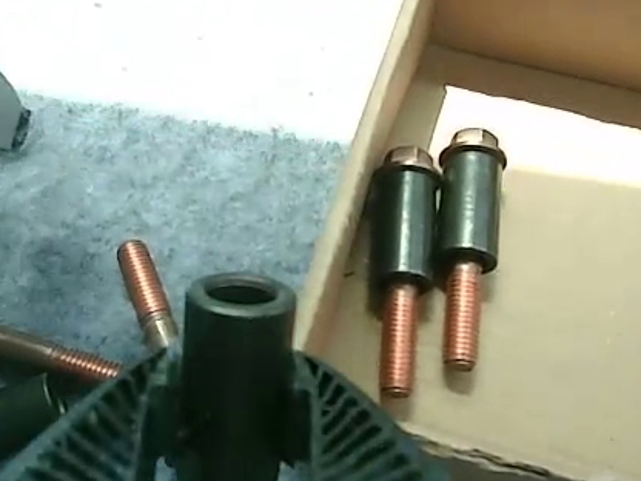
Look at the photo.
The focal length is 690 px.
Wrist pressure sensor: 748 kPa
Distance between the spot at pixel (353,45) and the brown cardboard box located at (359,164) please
The spot at pixel (353,45) and the brown cardboard box located at (359,164) sit about 104 millimetres from each other.
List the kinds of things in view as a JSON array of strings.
["copper-coloured bolts", "black sleeves", "cardboard box", "blue-grey surface", "gripper fingers"]
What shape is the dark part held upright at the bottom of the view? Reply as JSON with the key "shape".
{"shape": "hollow cylinder"}
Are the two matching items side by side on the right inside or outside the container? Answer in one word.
Inside
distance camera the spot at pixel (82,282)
Along the camera's viewing axis, the spot at pixel (82,282) is 208 millimetres out.
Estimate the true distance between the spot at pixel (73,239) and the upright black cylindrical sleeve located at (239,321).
In the real scene, the spot at pixel (73,239) and the upright black cylindrical sleeve located at (239,321) are separated by 127 millimetres, point to point.
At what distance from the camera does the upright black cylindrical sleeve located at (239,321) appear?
The depth of the upright black cylindrical sleeve located at (239,321) is 106 millimetres.
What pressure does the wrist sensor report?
748 kPa
